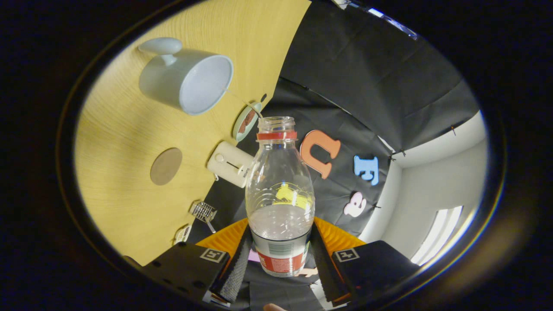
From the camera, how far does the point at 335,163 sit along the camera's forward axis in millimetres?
1039

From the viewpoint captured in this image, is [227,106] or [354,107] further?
[354,107]

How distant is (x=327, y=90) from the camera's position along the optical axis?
3.089ft

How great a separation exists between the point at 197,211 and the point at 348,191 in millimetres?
1084

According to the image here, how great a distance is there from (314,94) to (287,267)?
1226 millimetres

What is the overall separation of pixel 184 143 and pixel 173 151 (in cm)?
4.3

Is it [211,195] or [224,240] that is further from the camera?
[211,195]

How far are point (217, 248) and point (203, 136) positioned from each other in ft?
1.228

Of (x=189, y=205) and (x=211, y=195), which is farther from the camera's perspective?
(x=211, y=195)

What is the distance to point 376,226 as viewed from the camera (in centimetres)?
173.5

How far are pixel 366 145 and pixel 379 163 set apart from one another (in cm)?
34.1

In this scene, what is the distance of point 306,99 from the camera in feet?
3.325

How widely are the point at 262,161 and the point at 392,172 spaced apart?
9.553 ft

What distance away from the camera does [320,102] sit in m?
1.043

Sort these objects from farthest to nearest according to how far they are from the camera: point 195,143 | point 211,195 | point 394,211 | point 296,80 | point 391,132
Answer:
point 394,211 > point 391,132 > point 296,80 > point 211,195 > point 195,143

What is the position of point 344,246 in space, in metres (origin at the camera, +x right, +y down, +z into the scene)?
(0.045, 0.070, 0.075)

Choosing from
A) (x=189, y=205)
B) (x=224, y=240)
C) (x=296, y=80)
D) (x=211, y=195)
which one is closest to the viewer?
(x=224, y=240)

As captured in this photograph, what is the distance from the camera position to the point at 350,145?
1122 mm

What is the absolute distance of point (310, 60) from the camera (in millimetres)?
707

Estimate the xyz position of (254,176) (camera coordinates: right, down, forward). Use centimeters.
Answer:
(-1.9, 1.3, 10.4)

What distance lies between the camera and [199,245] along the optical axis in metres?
0.073

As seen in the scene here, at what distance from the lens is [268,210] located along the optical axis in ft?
0.322

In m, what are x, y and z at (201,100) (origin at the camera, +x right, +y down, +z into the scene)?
(-0.082, -0.072, 0.118)
